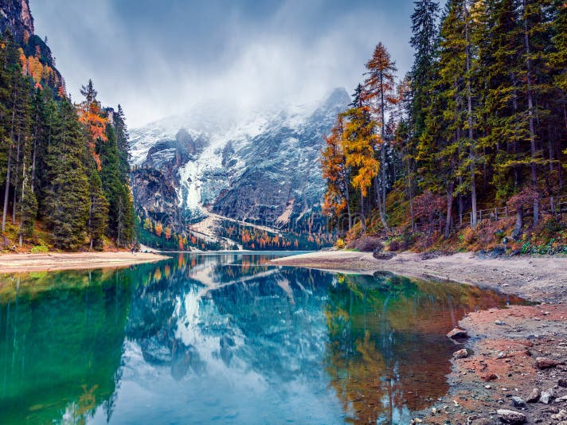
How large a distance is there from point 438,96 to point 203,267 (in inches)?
1458

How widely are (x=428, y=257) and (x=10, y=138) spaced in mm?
46614

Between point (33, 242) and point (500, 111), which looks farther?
point (33, 242)

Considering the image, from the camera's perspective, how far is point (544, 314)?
9709mm

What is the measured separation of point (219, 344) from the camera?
9.57m

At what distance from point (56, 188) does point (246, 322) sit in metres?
43.1

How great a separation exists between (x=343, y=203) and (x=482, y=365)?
39313 mm

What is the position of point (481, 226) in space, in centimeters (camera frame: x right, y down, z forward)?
(1571, 111, 2451)

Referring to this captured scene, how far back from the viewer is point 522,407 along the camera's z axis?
4508 mm

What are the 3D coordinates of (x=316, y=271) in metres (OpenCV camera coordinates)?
(3.43, 6.16, 31.86)

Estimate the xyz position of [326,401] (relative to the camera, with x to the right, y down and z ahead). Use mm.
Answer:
(765, 3332, 5410)

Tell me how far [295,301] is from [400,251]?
772 inches

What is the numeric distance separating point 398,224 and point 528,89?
2152 centimetres

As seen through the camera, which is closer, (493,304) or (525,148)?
(493,304)

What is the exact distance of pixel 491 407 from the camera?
15.3 feet

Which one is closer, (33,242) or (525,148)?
(525,148)

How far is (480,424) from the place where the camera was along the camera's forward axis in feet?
13.6

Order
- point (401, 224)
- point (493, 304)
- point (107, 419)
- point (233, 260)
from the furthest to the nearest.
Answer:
point (233, 260) → point (401, 224) → point (493, 304) → point (107, 419)

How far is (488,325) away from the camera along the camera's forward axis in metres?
9.23

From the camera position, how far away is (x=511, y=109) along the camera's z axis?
25257 millimetres

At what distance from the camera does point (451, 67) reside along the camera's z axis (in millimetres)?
27690

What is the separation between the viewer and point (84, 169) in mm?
45697

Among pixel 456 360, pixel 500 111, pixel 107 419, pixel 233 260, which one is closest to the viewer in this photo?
pixel 107 419
